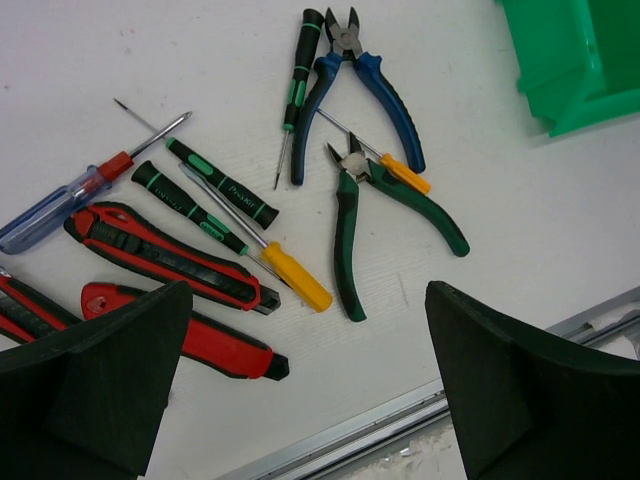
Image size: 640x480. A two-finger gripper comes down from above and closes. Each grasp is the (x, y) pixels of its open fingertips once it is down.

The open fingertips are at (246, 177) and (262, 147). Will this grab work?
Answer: No

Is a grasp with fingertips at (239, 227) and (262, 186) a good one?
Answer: Yes

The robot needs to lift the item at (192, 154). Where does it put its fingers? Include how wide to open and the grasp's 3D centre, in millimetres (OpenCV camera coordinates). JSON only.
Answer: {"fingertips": [[209, 199], [233, 167]], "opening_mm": 31, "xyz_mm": [-77, -47, 298]}

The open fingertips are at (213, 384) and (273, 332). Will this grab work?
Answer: Yes

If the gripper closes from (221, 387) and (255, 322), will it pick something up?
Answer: Yes

